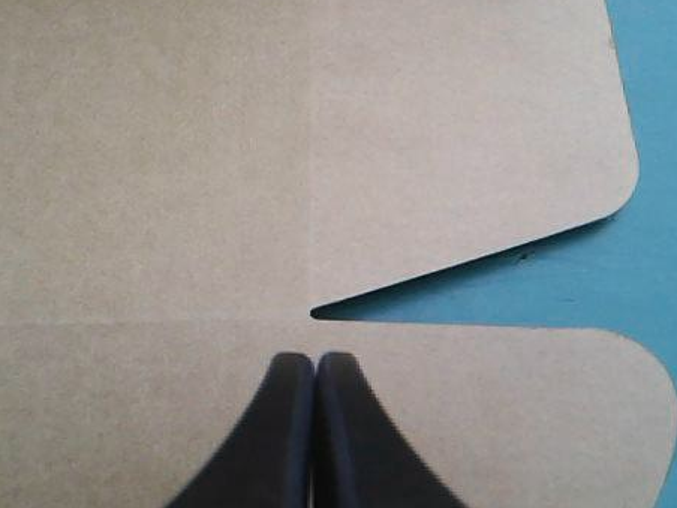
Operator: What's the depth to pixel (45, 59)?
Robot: ~244 mm
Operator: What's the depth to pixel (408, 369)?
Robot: ~205 mm
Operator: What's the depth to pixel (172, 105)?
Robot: ~237 mm
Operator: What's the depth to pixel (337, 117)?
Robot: ~233 mm
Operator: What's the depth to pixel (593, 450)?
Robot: ~199 mm
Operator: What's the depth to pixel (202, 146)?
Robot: ~232 mm
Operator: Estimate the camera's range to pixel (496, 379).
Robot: ~204 mm
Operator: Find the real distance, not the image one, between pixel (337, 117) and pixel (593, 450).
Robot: ~120 mm
